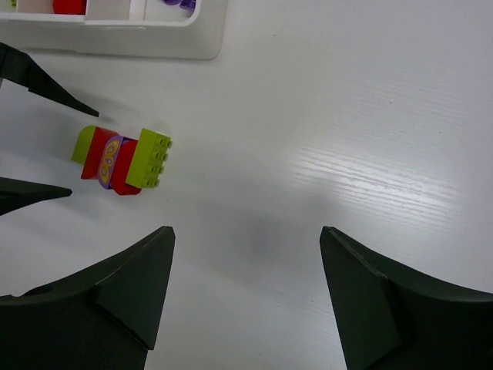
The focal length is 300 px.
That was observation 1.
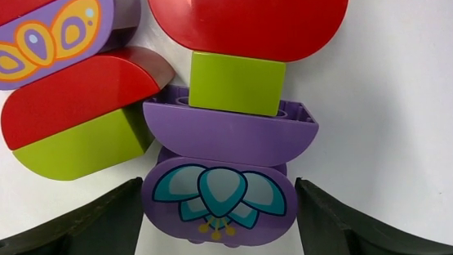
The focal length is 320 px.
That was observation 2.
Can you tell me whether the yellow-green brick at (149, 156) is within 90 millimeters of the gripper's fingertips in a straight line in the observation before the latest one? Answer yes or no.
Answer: No.
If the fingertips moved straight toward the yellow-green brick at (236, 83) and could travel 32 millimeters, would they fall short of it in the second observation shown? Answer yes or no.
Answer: Yes.
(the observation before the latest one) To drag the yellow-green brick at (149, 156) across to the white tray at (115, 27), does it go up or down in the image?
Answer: up
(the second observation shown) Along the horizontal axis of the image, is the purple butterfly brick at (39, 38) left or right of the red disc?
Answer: left
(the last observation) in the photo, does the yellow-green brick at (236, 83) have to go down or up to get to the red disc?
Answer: up
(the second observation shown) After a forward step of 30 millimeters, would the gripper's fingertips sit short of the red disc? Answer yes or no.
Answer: No.
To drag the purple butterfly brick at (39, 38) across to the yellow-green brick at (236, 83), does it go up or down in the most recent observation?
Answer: down
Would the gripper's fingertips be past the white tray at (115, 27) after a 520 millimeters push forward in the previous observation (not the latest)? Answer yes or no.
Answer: Yes.
